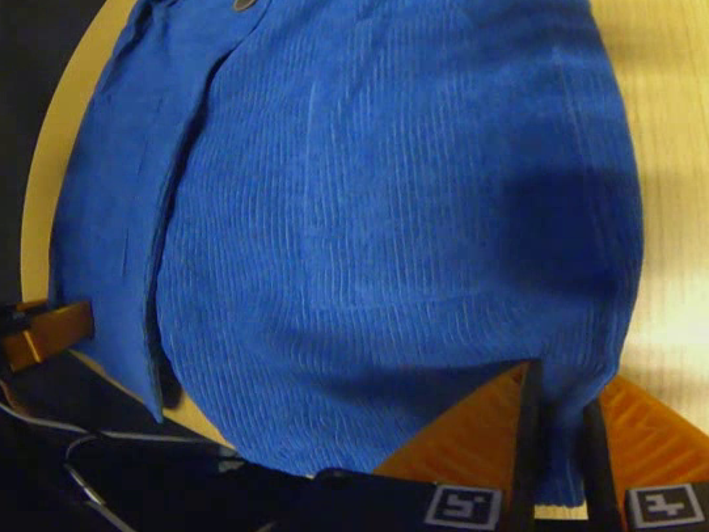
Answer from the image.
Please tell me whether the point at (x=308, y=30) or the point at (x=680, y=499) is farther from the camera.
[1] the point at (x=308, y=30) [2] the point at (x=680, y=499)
1
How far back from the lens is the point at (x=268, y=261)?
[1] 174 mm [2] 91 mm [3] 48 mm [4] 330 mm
1
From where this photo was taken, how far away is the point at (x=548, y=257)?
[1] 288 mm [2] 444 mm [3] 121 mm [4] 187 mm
3
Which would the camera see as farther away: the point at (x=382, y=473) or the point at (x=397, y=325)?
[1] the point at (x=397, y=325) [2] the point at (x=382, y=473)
1
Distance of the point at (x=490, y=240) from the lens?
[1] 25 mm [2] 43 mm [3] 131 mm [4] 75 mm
3
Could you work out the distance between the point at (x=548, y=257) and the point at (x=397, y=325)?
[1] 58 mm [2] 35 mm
1
